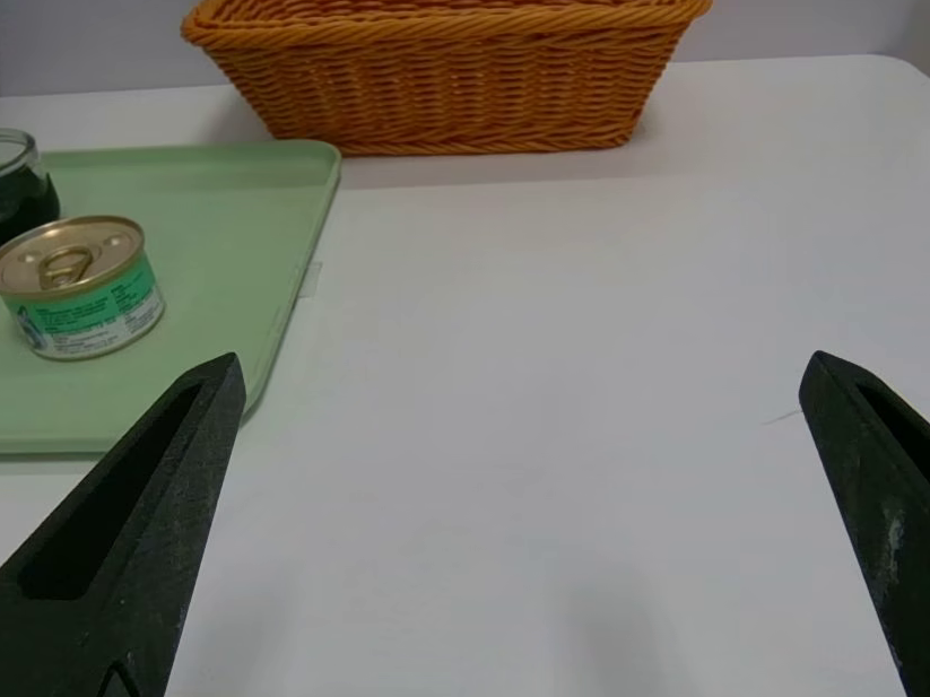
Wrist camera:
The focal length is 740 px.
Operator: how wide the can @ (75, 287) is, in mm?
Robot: Around 58 mm, I'd say.
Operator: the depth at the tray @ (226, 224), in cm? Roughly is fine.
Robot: Maybe 40 cm.
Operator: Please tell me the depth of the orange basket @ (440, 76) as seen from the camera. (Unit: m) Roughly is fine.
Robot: I'd say 0.41 m.
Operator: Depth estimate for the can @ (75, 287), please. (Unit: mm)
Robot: That's 291 mm.
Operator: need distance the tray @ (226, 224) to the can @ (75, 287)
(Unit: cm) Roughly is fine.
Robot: Approximately 12 cm.
